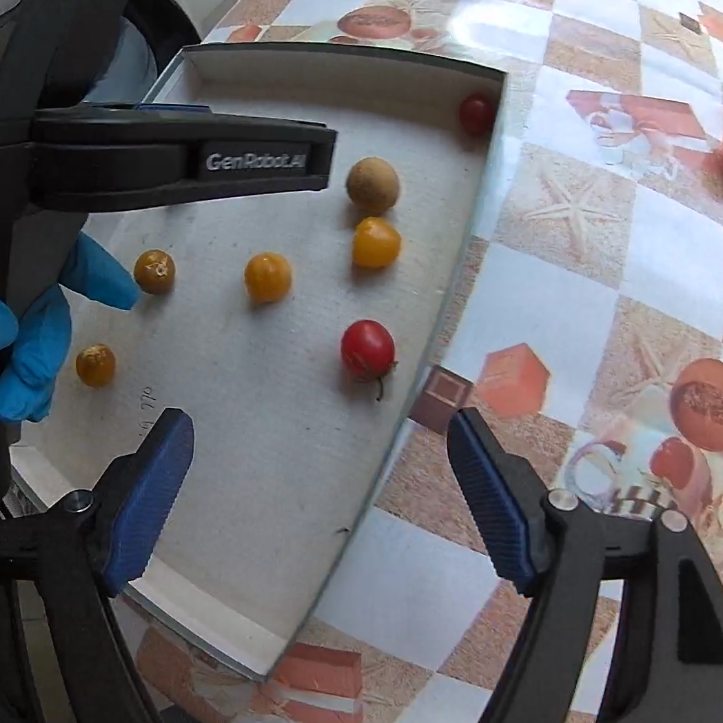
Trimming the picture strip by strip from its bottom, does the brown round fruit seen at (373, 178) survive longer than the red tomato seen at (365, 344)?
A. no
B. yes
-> B
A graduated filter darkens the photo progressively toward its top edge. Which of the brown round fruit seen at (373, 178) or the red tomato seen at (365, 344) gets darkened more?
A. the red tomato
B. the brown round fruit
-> B
